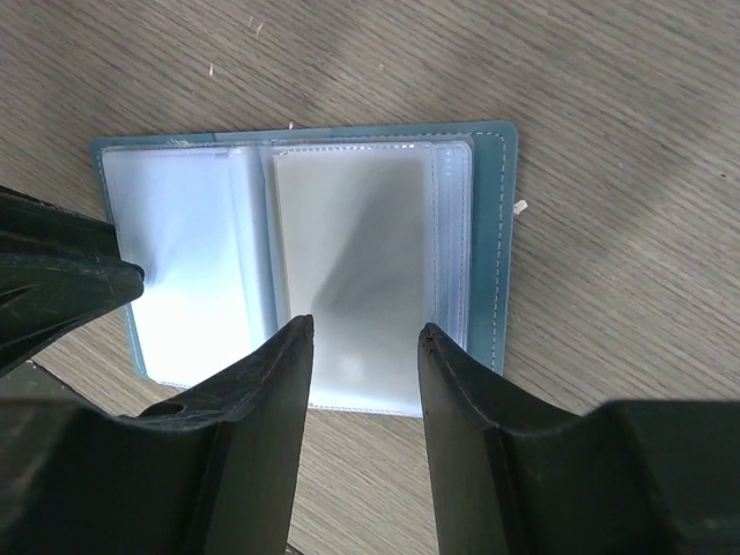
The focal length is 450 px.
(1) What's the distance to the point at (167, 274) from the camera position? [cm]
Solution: Around 17.9 cm.
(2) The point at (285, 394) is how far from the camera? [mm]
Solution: Around 103 mm.
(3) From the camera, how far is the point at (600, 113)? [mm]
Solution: Around 127 mm.
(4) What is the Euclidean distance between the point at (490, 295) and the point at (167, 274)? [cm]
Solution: Around 12.4 cm.
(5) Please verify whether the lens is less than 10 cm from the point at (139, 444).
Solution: Yes.
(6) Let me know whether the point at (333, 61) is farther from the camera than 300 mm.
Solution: No.
